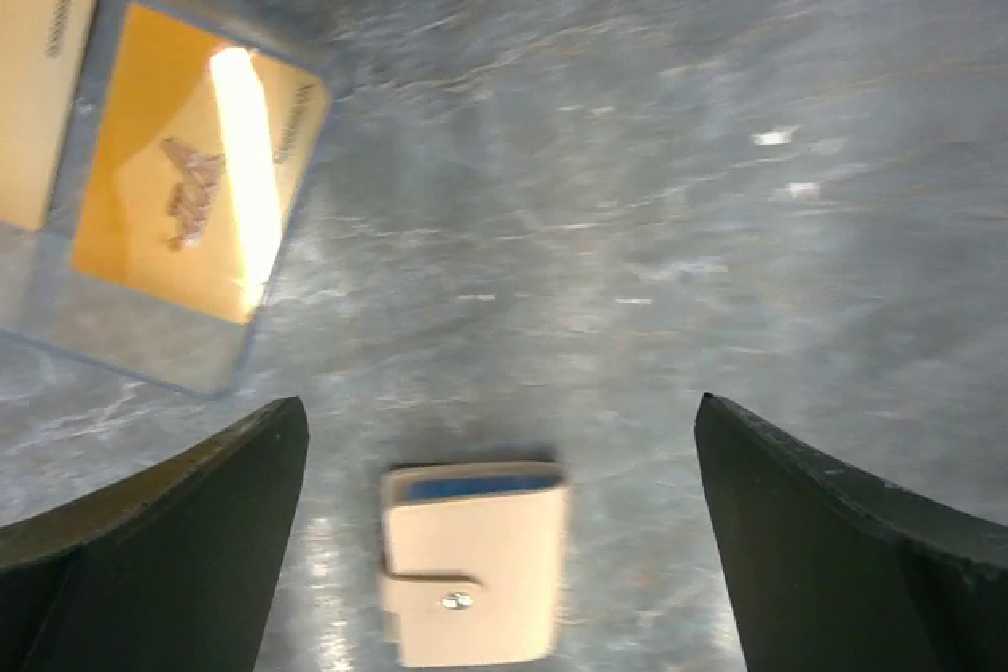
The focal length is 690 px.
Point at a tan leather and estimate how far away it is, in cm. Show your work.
Pixel: (472, 545)
Edge pixels: (382, 564), (561, 564)
Size in pixels = 561 - 382 = 179 px
Actual size ~ 7.7 cm
Depth = focal length * actual size / size in pixels = 690 * 7.7 / 179 = 29.7 cm
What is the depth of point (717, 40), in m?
0.227
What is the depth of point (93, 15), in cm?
19.7
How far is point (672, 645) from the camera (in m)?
0.366
